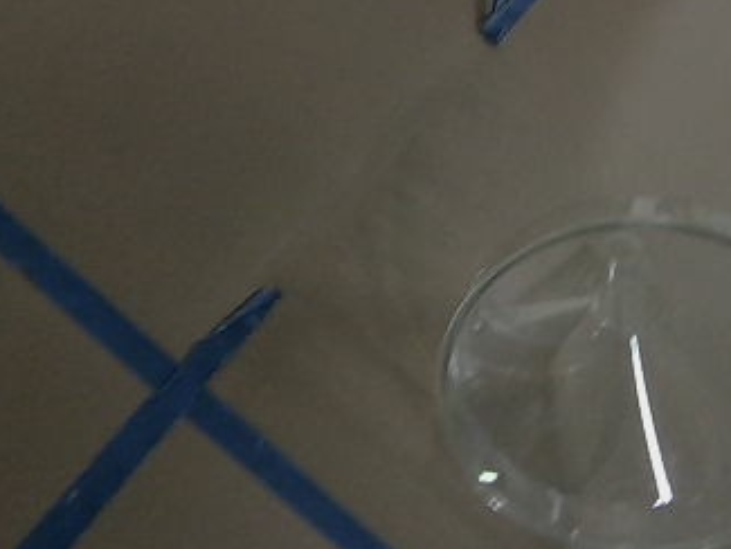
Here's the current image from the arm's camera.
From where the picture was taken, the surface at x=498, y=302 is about 33.8 cm away.
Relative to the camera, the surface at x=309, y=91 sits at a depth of 32.5 cm.
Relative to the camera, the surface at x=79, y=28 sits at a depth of 29.2 cm.
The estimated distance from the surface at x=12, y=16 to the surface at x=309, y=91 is 8.6 cm.
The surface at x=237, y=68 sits 31.4 cm from the camera.
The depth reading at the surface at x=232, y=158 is 30.5 cm.
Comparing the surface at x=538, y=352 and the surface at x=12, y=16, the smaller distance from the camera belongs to the surface at x=12, y=16.
